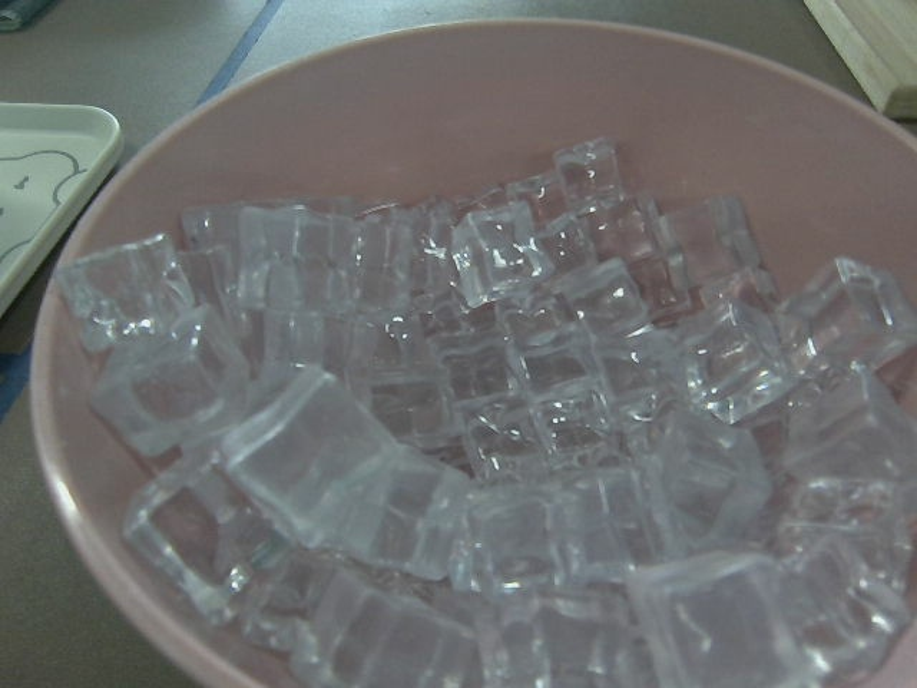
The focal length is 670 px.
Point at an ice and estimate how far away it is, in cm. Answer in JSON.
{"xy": [714, 624], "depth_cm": 10.9}
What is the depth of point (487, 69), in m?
0.213
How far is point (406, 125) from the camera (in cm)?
21.7
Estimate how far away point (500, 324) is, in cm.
20.4
